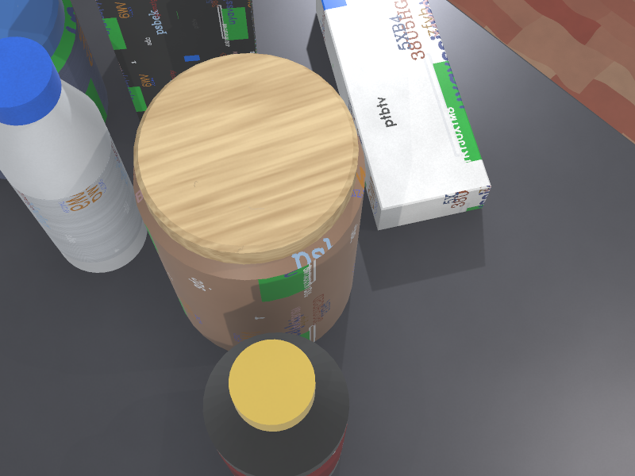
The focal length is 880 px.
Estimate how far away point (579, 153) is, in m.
0.48
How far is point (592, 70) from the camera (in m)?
1.22
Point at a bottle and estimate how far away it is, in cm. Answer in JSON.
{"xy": [65, 162], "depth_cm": 34.8}
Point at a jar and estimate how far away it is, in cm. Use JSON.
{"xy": [252, 196], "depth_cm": 31.2}
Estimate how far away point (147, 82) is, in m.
0.42
